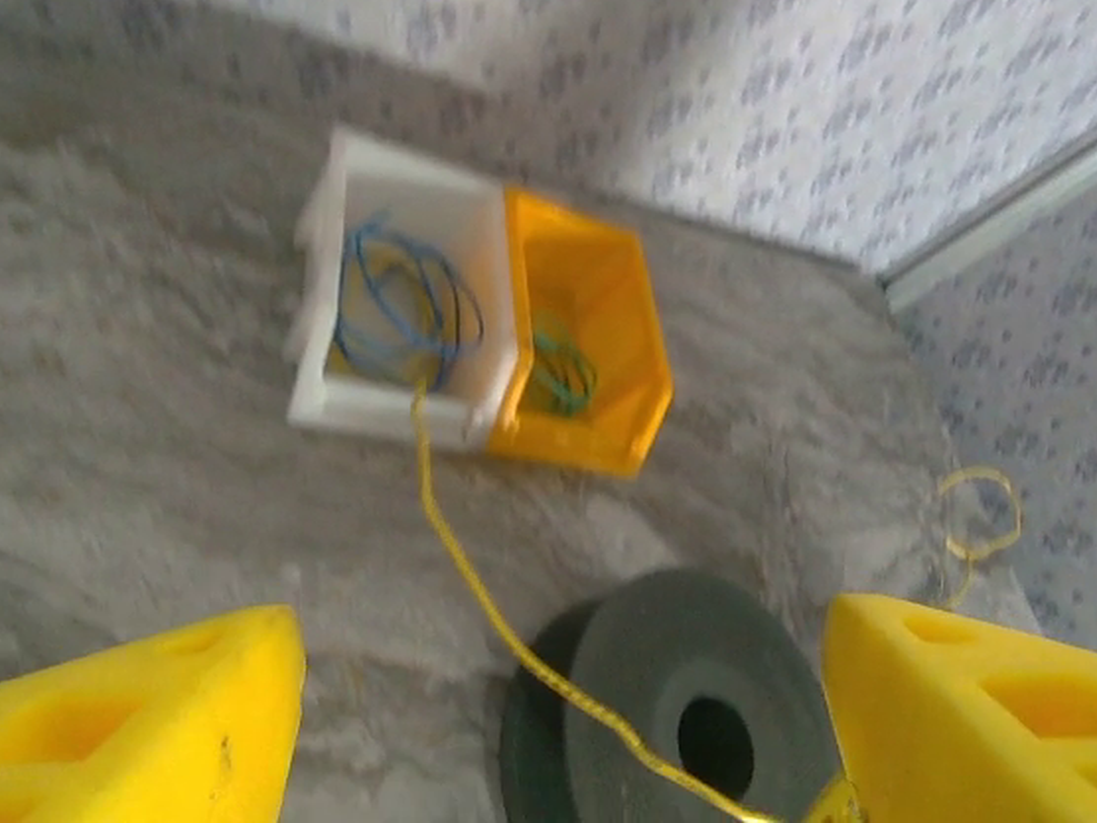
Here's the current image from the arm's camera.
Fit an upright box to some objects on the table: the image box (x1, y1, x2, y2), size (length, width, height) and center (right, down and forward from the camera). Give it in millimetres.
white plastic bin: [288, 128, 519, 450], [179, 124, 79], [-97, -68, 484] mm

